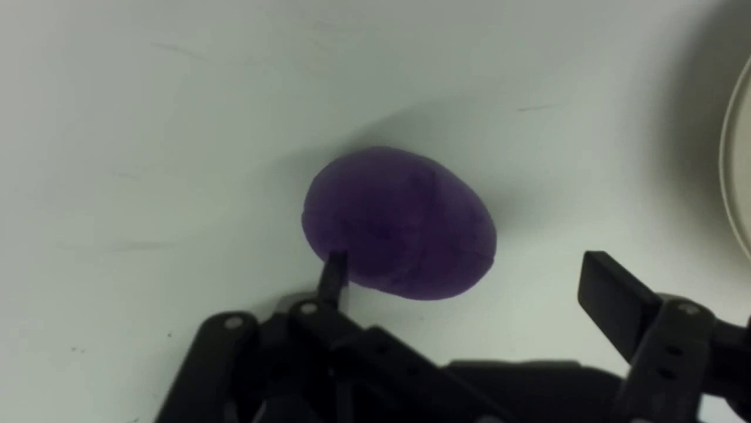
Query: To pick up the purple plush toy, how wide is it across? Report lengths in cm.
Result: roughly 5.7 centimetres
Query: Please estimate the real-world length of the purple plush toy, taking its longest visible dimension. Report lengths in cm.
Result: roughly 8.2 centimetres
